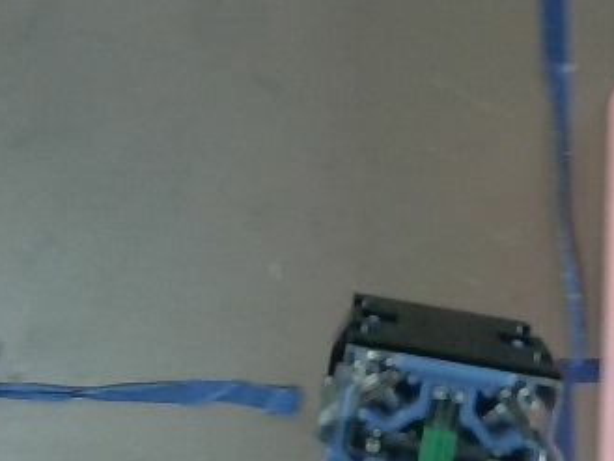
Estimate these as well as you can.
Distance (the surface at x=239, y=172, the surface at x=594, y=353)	15.3 cm
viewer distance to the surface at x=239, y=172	32.4 cm
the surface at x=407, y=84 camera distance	31.7 cm
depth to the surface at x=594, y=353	33.0 cm
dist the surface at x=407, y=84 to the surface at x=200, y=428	15.4 cm
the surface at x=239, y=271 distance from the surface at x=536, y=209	11.4 cm
